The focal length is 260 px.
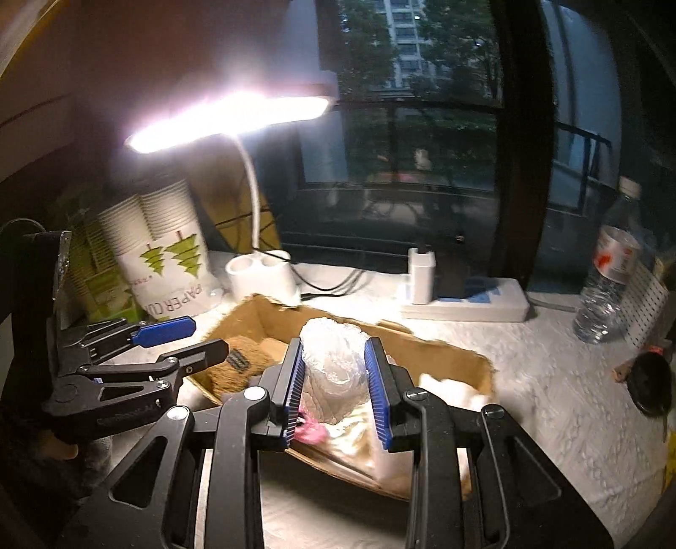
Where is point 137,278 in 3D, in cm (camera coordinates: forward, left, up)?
(28.9, 27.4, -0.4)

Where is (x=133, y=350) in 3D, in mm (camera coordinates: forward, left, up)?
(305, 312, -115)

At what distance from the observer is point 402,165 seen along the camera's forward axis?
0.408 metres

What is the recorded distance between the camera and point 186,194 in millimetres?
304

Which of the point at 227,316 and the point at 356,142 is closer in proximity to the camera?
the point at 227,316

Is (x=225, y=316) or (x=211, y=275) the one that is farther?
(x=211, y=275)

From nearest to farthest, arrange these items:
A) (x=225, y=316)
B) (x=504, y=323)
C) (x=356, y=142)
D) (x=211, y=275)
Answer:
(x=225, y=316) → (x=504, y=323) → (x=211, y=275) → (x=356, y=142)

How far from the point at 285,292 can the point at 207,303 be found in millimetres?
131

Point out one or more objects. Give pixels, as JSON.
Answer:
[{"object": "crumpled clear plastic bag", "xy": [334, 368]}]

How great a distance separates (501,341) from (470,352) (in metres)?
0.125

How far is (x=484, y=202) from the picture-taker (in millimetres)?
391

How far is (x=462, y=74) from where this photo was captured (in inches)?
11.34

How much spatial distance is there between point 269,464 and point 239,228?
40.2 centimetres

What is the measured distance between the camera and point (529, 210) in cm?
31.9

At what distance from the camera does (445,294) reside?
0.315 meters

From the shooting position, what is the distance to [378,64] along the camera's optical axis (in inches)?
12.81

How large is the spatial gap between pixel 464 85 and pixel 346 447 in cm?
50.0

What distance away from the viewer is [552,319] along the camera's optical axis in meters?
0.277
